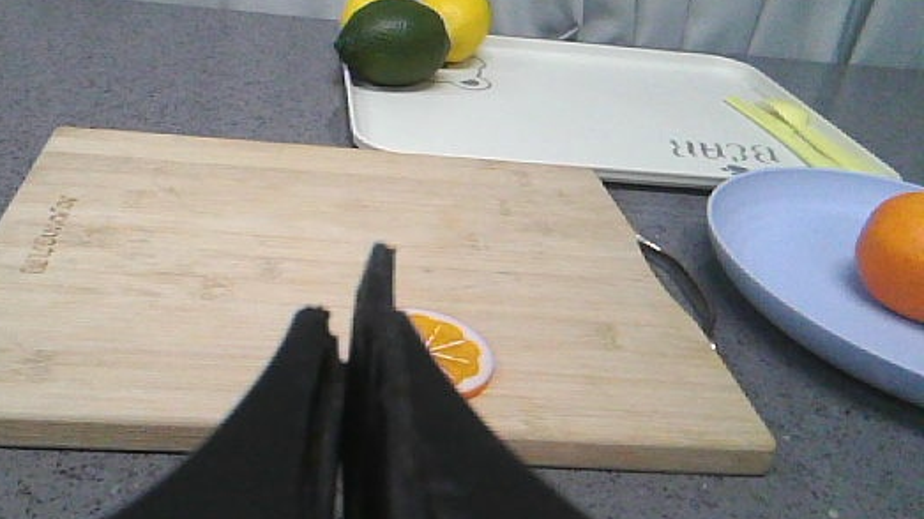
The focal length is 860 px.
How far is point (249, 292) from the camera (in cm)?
38.9
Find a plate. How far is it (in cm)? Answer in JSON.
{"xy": [785, 226], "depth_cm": 52.4}
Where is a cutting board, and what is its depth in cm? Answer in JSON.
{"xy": [136, 285], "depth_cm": 38.3}
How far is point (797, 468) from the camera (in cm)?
35.0
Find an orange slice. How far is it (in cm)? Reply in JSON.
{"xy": [458, 350], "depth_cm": 36.1}
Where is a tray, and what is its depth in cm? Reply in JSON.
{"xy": [631, 115], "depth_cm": 68.4}
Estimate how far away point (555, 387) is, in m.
0.35
